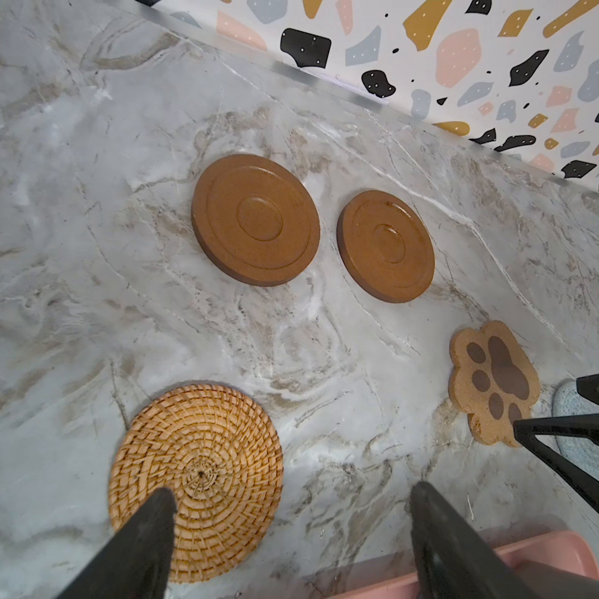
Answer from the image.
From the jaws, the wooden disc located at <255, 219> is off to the left as seen in the photo.
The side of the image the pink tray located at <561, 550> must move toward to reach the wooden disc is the left.
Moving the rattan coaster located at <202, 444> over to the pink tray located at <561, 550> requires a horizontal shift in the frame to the right.
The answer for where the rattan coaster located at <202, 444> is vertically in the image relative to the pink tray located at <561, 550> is up.
